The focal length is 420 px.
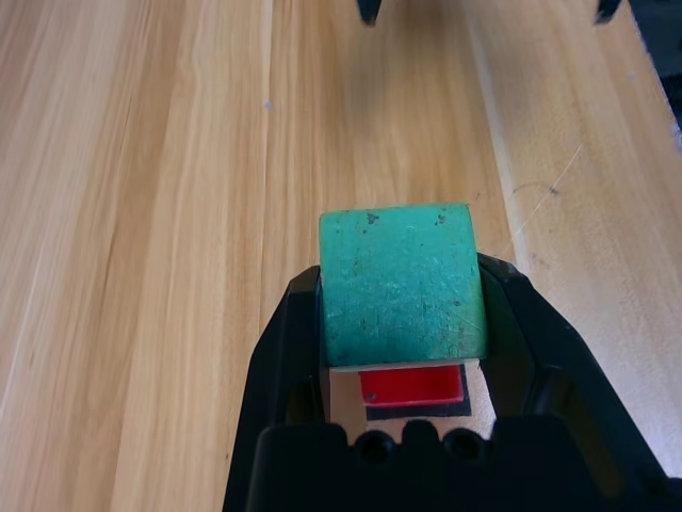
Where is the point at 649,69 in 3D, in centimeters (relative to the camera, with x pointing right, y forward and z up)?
(16.7, 22.9, 10.3)

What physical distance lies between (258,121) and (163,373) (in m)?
0.171

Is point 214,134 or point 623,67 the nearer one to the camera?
point 623,67

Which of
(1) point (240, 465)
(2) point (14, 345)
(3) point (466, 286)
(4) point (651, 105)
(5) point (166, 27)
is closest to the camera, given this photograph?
(1) point (240, 465)

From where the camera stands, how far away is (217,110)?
29.7cm

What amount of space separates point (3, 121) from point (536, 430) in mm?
452

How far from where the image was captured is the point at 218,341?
234 mm

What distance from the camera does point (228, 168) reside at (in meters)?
0.277

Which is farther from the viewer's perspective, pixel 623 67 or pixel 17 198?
pixel 17 198

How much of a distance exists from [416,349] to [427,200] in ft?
0.490

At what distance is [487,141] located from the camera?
238 millimetres

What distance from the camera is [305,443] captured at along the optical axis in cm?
6.1

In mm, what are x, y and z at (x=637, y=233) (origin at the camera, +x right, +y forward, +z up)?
(142, 202, 12)

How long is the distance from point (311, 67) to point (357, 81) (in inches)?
1.48

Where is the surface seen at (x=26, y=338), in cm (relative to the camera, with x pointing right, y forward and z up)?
(-20.3, 26.6, -5.1)

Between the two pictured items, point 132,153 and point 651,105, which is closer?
point 651,105

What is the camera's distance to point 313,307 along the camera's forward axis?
0.098m

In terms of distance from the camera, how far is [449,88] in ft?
0.842

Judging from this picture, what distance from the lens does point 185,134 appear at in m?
0.296

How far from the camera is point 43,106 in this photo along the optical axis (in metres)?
0.347

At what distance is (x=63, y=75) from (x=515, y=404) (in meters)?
0.427

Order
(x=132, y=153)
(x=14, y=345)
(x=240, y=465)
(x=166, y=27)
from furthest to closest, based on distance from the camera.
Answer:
(x=166, y=27)
(x=132, y=153)
(x=14, y=345)
(x=240, y=465)

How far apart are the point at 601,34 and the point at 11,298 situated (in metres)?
0.408
